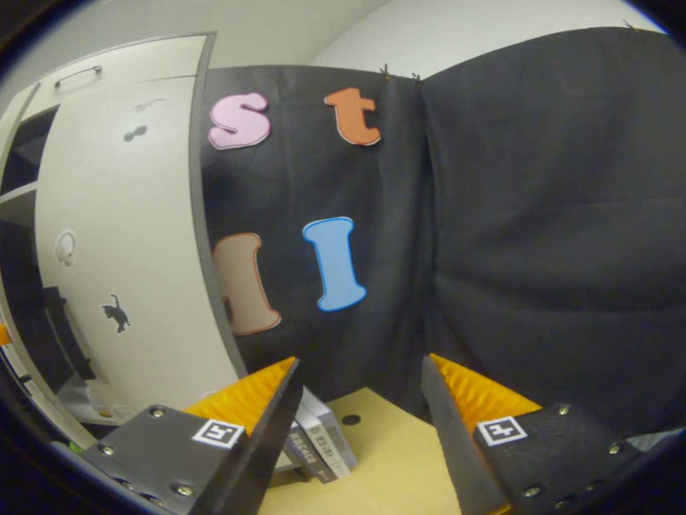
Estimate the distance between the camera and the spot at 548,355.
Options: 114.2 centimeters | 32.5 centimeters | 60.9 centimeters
60.9 centimeters
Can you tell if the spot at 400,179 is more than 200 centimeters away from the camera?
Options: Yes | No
No
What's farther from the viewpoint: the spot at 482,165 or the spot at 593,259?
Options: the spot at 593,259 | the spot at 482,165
the spot at 482,165
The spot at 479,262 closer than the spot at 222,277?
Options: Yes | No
No
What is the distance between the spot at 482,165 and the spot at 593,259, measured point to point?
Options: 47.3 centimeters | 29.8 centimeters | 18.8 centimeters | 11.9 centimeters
47.3 centimeters
